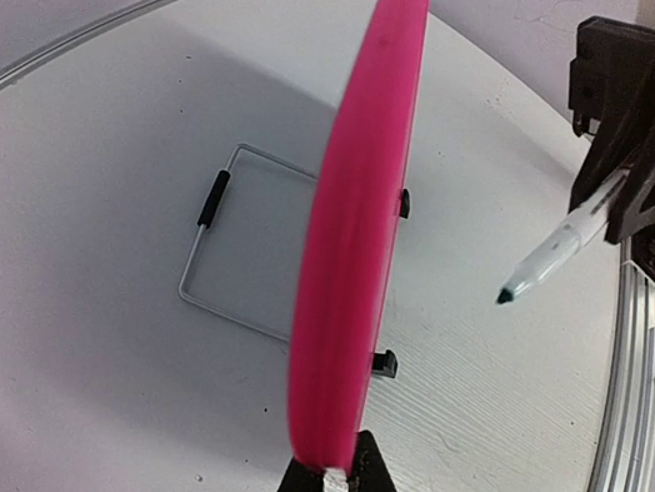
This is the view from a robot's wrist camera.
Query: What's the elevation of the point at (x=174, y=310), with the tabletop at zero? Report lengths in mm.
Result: 0
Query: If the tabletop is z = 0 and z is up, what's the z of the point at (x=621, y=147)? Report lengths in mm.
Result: 249
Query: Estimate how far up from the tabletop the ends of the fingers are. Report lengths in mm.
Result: 197
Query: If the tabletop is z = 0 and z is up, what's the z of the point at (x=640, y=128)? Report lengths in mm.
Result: 256
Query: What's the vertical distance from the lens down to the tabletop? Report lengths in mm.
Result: 297
